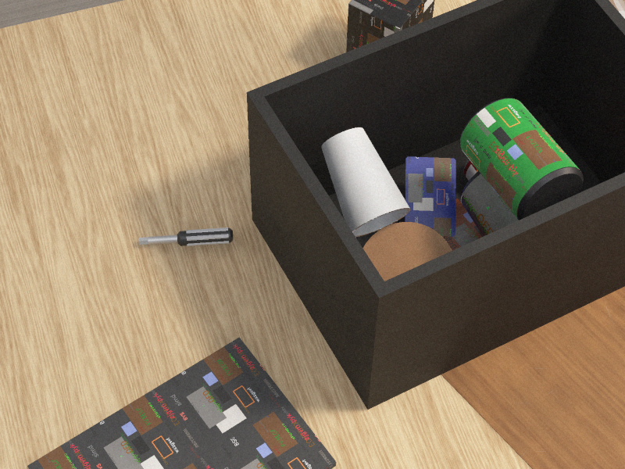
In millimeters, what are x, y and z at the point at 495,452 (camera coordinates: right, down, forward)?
(181, 216, 1383)

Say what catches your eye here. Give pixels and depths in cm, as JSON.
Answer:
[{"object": "screwdriver", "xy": [193, 238], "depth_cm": 149.9}, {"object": "cup", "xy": [362, 183], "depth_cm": 137.8}]

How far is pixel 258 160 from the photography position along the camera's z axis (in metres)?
1.406

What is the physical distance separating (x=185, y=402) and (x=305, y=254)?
0.628 ft

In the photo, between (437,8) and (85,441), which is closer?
(85,441)

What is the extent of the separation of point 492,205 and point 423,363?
0.561 ft

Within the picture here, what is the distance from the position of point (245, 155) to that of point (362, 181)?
0.787 ft

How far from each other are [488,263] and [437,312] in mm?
69

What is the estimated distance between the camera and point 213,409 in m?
1.394

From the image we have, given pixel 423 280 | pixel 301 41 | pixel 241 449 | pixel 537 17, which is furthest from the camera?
pixel 301 41

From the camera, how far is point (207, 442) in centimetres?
137.5

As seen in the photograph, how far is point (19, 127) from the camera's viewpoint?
1.598 metres

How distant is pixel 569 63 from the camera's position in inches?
59.82

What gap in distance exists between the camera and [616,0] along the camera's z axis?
270.2 centimetres

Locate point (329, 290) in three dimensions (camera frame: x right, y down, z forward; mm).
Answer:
(16, 54, 1360)

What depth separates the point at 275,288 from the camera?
58.43 inches

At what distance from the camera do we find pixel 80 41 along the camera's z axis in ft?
5.482

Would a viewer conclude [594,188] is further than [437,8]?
No
